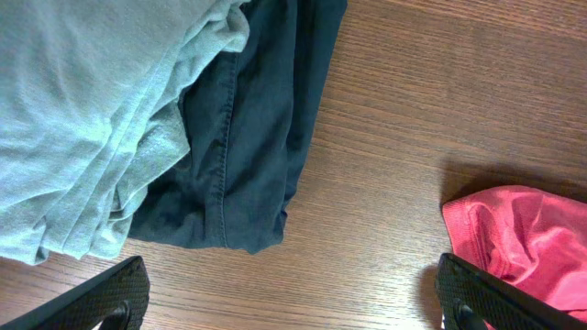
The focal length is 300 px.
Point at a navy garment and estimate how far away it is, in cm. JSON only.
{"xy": [216, 201], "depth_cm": 18.2}
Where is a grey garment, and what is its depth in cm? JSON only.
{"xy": [103, 58], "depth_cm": 11.9}
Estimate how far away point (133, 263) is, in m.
0.087
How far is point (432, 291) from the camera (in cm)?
24.8
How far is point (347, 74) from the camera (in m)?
0.205
